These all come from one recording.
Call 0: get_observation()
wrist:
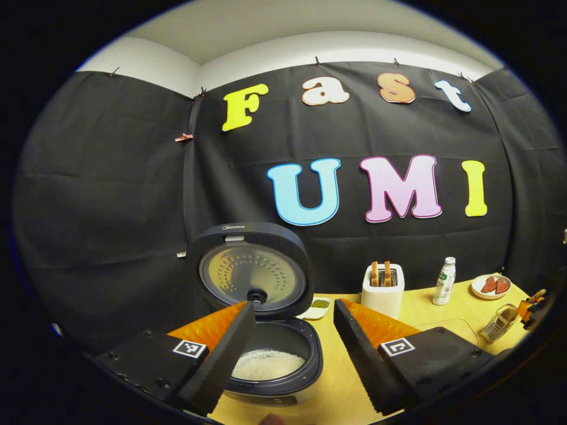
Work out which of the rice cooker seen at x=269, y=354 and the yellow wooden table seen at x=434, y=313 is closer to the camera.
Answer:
The rice cooker
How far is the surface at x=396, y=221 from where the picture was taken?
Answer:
Roughly 70.2 cm
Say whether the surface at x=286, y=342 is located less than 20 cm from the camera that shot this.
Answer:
Nope
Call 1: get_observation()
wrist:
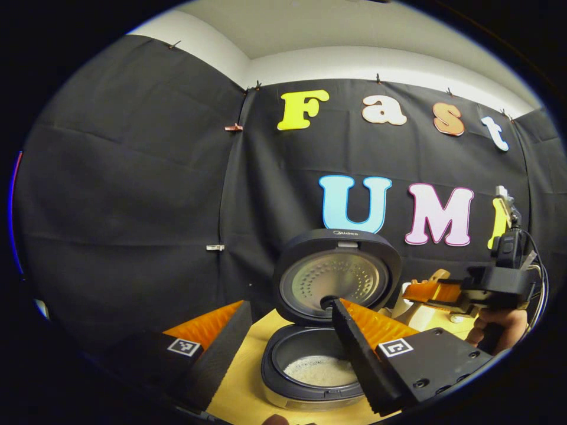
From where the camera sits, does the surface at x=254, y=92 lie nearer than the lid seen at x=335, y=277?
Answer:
Nope
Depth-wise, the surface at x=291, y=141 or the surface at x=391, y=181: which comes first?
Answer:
The surface at x=391, y=181
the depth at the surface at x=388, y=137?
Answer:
Roughly 77.2 cm
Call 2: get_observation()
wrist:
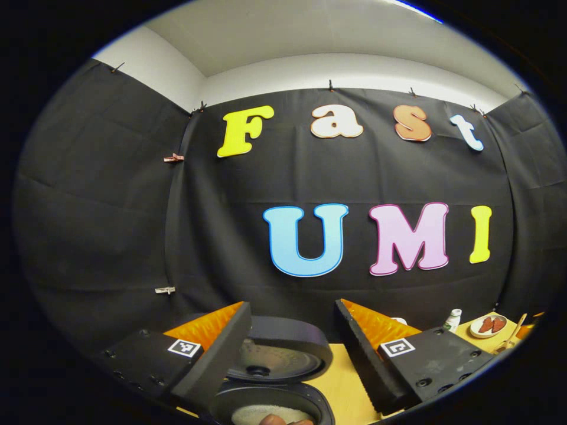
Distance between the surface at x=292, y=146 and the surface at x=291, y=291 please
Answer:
Roughly 71.0 cm
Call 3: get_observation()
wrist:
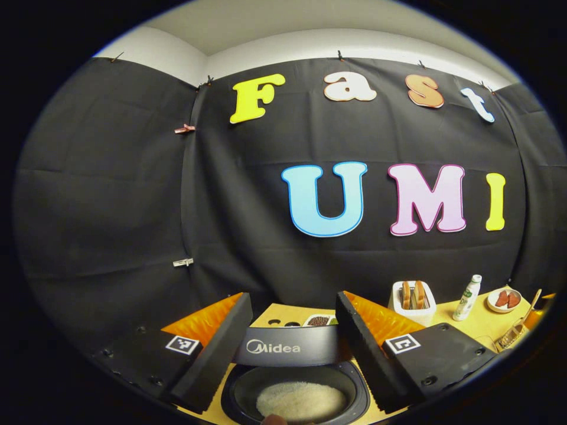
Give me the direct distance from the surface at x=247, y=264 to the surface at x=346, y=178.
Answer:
Roughly 58.2 cm
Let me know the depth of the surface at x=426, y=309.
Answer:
Roughly 32.8 cm
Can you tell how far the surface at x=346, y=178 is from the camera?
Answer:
Roughly 69.9 cm
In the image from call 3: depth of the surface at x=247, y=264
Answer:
Roughly 78.8 cm
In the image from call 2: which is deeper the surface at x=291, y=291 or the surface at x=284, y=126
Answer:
The surface at x=284, y=126
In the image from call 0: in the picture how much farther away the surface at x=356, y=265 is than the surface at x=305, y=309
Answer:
Roughly 41.3 cm
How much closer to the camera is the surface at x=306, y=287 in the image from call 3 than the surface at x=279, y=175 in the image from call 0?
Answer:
13.0 cm
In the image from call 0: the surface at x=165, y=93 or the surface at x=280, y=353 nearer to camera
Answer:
The surface at x=280, y=353
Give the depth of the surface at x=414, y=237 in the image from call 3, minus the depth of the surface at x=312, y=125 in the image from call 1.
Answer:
-29.1 cm
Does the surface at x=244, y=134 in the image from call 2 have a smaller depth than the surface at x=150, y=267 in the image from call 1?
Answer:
Nope
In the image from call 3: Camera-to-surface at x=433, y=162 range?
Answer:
Roughly 56.5 cm
